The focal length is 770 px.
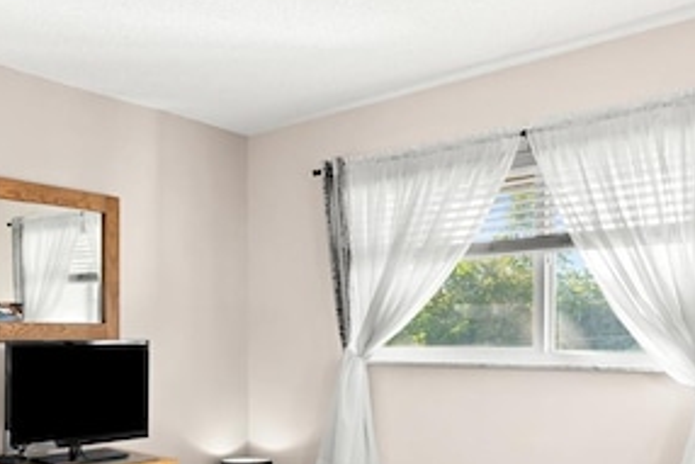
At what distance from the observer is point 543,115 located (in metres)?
3.80

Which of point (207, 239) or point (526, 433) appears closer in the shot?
point (526, 433)

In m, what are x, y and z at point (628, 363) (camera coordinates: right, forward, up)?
(1.13, 3.46, -0.56)

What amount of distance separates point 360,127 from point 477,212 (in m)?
0.87

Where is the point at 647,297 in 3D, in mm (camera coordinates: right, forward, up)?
(1153, 3364, -282)

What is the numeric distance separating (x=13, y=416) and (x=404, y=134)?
7.95 feet

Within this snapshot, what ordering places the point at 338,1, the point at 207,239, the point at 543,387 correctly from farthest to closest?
the point at 207,239
the point at 543,387
the point at 338,1

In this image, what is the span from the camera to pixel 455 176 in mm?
3967

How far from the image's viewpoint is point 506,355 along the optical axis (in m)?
3.81

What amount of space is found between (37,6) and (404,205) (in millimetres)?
2028

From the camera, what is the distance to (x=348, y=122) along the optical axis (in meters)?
4.44

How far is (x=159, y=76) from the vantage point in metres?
3.73

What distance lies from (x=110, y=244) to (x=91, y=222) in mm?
150

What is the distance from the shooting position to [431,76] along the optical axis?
403 centimetres

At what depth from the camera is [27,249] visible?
11.1ft

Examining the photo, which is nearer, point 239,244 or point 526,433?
point 526,433

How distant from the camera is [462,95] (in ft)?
13.3

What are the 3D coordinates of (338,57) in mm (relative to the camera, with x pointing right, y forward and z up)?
(-64, 3666, 775)

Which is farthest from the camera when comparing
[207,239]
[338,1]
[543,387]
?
[207,239]

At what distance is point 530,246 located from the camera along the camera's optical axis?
3814 mm

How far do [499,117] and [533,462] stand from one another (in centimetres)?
160

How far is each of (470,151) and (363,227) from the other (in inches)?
26.3

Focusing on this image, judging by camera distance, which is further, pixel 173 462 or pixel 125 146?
pixel 125 146
